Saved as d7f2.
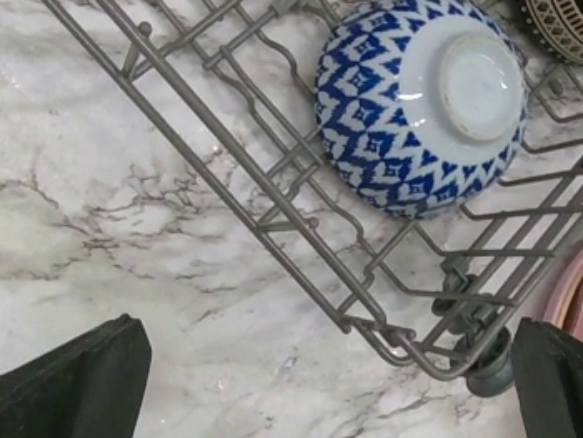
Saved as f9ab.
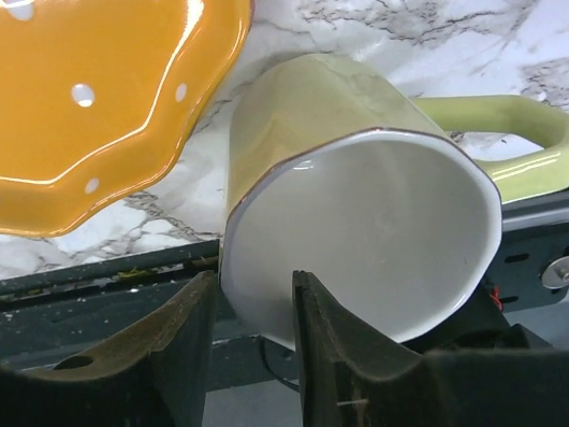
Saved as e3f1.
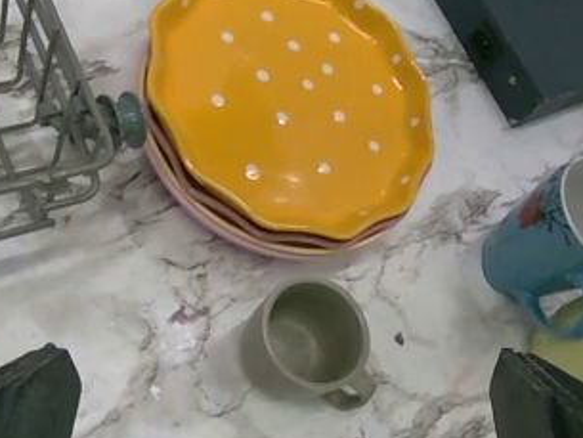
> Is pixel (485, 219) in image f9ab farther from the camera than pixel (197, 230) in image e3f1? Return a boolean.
False
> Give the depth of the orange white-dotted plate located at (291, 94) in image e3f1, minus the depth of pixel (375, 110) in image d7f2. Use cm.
19.2 centimetres.
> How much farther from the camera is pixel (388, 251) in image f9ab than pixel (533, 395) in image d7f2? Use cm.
3.5 centimetres.
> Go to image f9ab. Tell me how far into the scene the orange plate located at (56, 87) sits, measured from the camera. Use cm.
14.2 centimetres.
